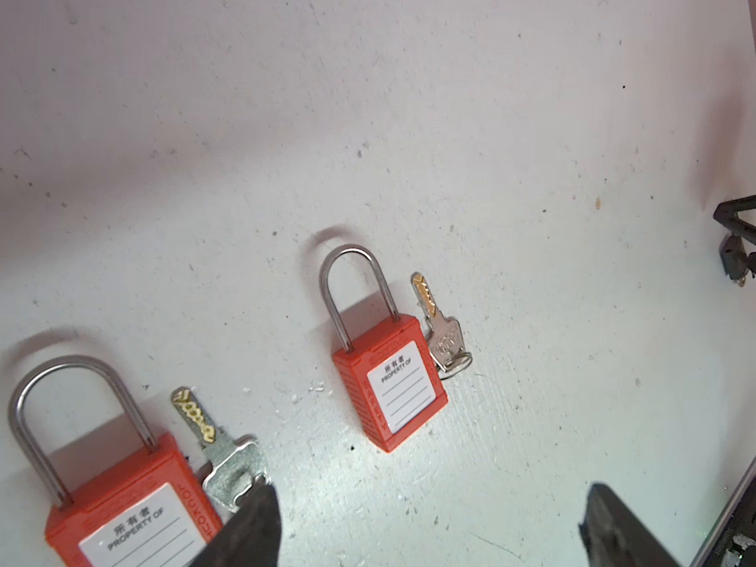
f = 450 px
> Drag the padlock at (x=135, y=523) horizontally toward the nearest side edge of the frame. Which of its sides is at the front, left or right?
Left
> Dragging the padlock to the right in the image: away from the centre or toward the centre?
Toward the centre
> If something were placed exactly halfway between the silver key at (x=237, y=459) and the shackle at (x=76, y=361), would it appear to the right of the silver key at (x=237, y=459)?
No
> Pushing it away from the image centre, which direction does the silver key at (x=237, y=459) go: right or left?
Left
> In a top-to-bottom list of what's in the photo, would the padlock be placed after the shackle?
Yes
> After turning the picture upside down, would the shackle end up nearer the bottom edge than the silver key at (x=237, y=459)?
Yes
